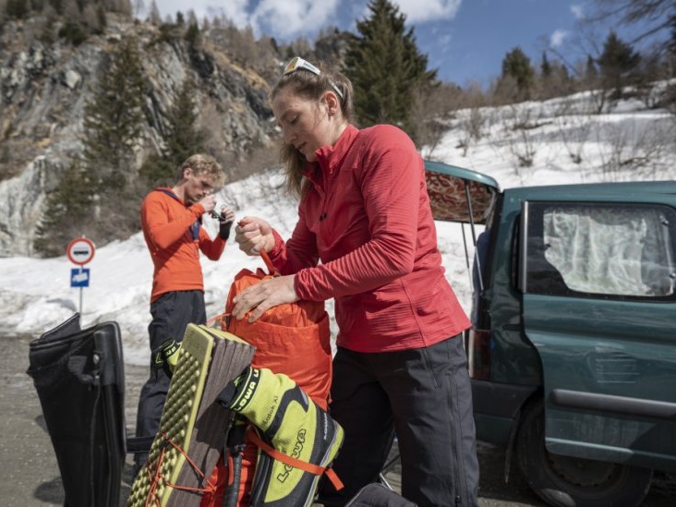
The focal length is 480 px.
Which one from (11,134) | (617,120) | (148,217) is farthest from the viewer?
(11,134)

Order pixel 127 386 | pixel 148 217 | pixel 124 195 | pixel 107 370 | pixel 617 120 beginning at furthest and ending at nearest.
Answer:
pixel 124 195, pixel 617 120, pixel 127 386, pixel 148 217, pixel 107 370

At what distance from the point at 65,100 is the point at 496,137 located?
118 ft

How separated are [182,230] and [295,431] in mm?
2225

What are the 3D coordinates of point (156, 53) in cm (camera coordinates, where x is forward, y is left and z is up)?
(4354, 1651, 1822)

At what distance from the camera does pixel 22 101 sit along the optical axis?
129 feet

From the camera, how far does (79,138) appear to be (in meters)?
28.7

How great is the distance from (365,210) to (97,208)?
968 inches

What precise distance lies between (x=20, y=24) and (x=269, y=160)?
40272mm

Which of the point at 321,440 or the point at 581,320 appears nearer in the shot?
the point at 321,440

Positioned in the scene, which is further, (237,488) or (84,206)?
(84,206)

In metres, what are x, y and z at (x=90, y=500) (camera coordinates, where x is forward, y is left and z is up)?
(1.33, 0.69, -0.69)

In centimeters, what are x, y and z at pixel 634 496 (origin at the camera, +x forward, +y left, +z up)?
(272, -167, -137)

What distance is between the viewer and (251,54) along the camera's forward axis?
2271 inches

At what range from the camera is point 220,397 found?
3.94ft

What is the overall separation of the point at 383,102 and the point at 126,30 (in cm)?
3948

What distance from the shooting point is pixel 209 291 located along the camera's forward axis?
8.88 metres

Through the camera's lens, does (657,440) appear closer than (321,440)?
No

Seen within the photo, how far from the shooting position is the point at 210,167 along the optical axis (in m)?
3.56

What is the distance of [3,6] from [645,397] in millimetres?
59199

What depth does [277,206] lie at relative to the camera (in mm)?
14563

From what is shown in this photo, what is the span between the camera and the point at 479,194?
3.56 meters

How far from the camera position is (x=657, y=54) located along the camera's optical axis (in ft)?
51.0
